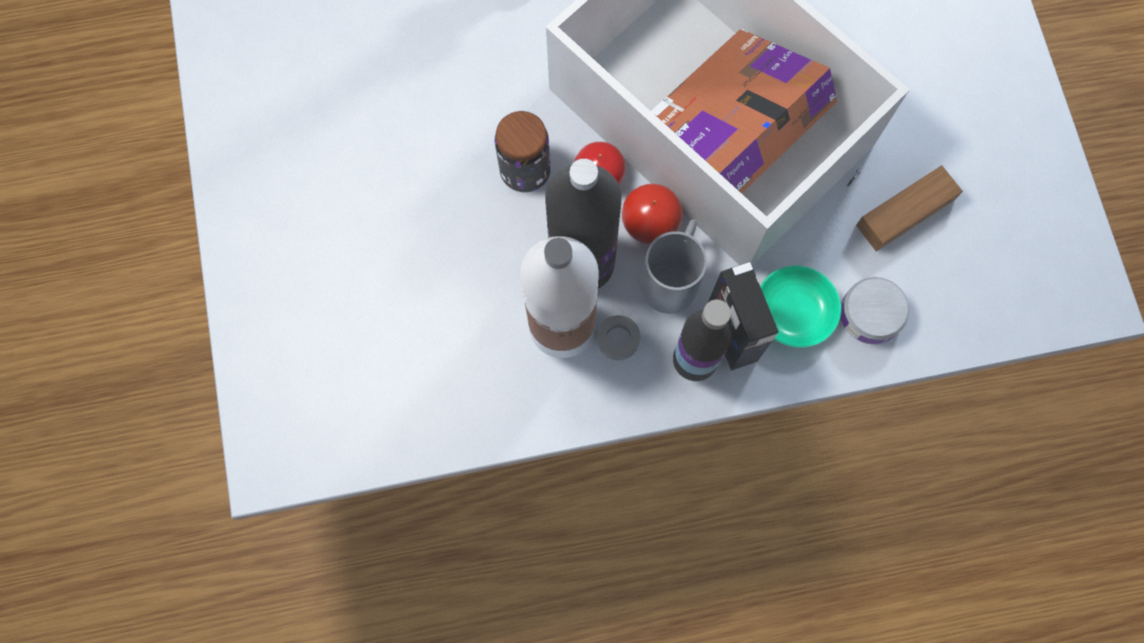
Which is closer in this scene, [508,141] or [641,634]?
[508,141]

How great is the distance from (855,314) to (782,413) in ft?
2.34

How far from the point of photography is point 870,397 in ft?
6.92

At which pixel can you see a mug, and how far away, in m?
[674,270], 1.464 m

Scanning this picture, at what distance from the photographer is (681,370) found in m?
1.41

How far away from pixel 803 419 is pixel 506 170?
93.5 centimetres

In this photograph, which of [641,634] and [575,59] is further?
[641,634]

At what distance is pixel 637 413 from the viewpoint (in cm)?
141.8

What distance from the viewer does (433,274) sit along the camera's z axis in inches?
57.82

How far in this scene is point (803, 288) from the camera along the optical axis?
1456 millimetres

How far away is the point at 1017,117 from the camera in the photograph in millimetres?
1524

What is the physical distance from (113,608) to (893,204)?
1.55 meters

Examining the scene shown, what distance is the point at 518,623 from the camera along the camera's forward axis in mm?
2003

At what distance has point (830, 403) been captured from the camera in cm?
210.6

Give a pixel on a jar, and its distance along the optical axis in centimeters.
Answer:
(523, 151), 138.5 centimeters

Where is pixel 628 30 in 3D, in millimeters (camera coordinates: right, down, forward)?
(81, -416, 1558)

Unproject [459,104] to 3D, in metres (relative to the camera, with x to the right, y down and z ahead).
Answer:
(-0.158, -0.305, 1.533)

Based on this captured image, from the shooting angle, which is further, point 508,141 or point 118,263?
point 118,263

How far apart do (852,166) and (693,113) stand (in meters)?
0.24
